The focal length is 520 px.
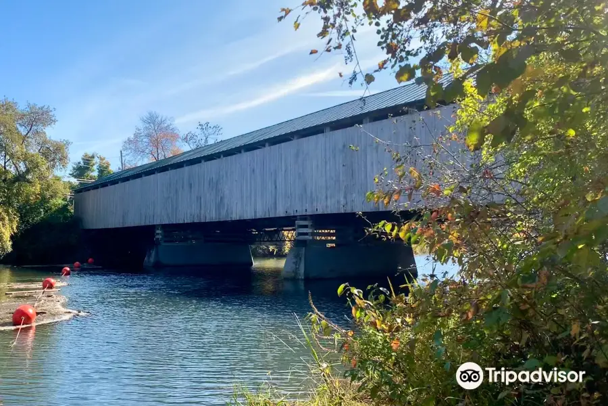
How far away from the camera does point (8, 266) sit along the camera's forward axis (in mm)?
27547

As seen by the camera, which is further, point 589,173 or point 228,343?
point 228,343

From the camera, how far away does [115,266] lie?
2750 centimetres

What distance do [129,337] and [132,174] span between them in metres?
20.5

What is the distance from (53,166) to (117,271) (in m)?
9.58

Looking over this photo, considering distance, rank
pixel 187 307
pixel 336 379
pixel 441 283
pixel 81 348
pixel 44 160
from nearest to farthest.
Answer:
pixel 441 283
pixel 336 379
pixel 81 348
pixel 187 307
pixel 44 160

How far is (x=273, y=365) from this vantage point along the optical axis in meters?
6.45

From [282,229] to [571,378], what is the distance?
86.2ft

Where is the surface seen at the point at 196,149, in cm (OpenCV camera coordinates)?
(-544, -270, 2623)

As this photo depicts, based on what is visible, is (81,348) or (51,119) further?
(51,119)

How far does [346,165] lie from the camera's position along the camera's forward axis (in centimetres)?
1451

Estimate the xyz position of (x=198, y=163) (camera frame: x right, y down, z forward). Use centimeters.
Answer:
(-446, -168, 2191)

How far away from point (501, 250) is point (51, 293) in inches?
551

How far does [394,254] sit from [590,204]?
18.4 metres

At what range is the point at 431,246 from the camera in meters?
2.64

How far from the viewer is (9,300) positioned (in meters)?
12.7

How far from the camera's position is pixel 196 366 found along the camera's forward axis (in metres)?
6.49

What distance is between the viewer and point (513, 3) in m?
2.16

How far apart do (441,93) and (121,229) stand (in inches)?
1308

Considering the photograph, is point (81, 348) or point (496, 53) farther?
point (81, 348)

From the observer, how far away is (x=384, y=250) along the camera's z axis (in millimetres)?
19453

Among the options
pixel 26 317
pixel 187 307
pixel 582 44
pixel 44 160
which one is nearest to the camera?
pixel 582 44

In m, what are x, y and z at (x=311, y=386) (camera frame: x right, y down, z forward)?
(0.07, 1.78, 5.02)
